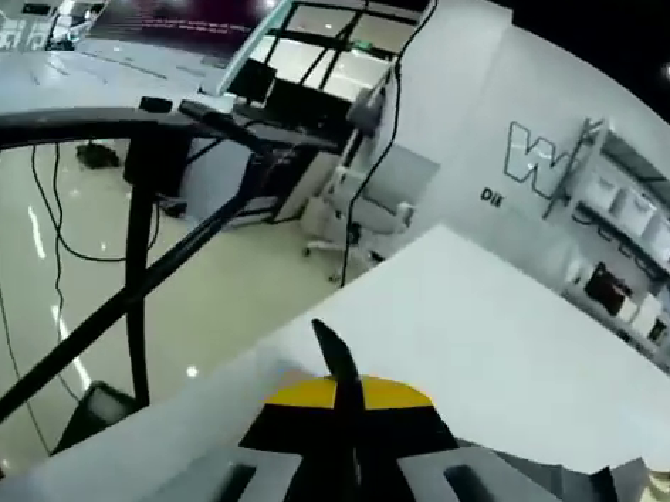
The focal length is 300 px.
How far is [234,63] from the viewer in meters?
0.13

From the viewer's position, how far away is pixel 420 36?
6.549 feet

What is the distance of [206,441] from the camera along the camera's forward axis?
0.396 ft

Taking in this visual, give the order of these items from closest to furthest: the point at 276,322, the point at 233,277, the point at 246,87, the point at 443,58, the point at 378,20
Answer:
the point at 276,322 < the point at 233,277 < the point at 443,58 < the point at 246,87 < the point at 378,20

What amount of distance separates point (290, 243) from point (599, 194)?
2255 mm

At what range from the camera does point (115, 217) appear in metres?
1.54

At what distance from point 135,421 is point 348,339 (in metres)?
0.18

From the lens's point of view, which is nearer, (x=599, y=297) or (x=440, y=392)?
(x=440, y=392)

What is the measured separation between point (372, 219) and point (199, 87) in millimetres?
1767

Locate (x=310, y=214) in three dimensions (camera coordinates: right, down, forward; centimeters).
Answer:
(-20.0, -28.9, 240.6)

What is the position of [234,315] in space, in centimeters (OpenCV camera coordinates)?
(-46.3, 29.7, 131.8)

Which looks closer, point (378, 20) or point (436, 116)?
point (436, 116)

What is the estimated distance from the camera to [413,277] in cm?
42.9

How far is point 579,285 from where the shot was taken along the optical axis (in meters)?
1.55

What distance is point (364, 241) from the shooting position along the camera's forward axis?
213.3 centimetres

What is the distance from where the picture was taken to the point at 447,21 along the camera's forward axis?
6.134ft

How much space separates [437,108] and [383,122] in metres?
0.45

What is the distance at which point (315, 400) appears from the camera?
87mm

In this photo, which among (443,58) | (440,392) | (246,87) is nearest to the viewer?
(440,392)

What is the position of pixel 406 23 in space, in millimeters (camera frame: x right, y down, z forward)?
(762, -2547, 2596)

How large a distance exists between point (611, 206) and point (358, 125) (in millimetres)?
1996

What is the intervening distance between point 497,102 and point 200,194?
2.43 m

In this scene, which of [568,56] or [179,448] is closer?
[179,448]
